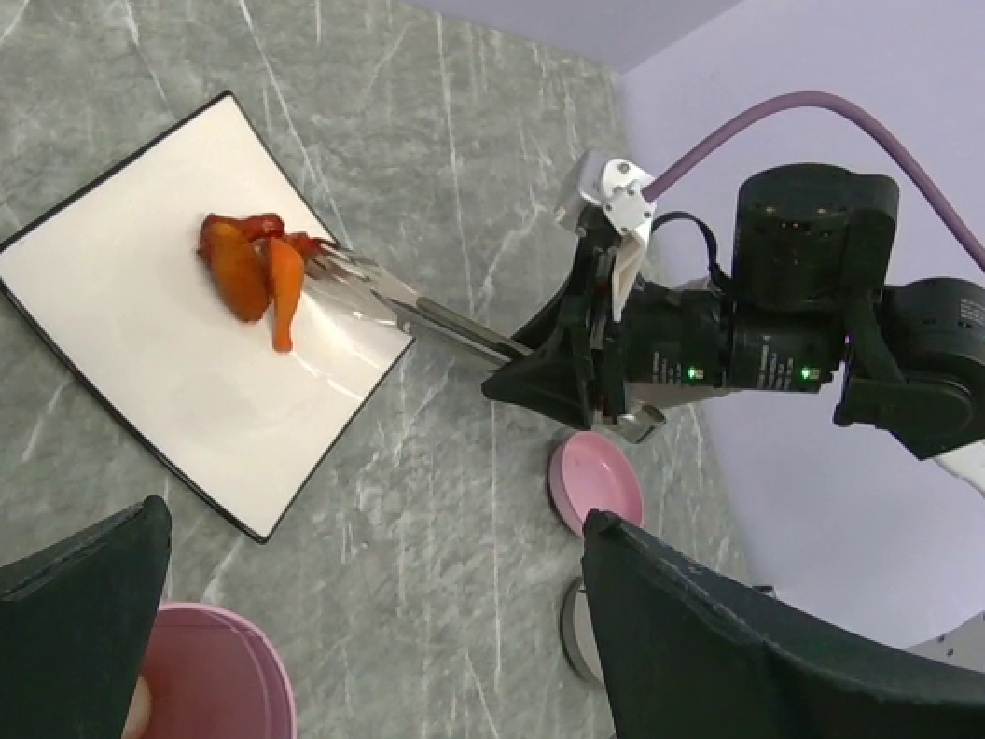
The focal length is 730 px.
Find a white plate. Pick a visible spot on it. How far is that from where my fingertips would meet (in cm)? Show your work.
Where the fingertips would meet: at (373, 522), depth ≈ 14.9 cm
White plate: at (109, 277), depth ≈ 41.4 cm
Forward = object depth − fingertip depth = 41.4 − 14.9 = 26.5 cm
Right of the fingertips ≈ -16.1 cm
Down from the fingertips ≈ -10.8 cm
Distance = √(forward² + right² + down²) = √(26.5² + (-16.1)² + (-10.8)²) = 32.8 cm
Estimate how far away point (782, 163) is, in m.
0.857
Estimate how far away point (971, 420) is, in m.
0.349
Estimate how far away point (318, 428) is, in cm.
49.2
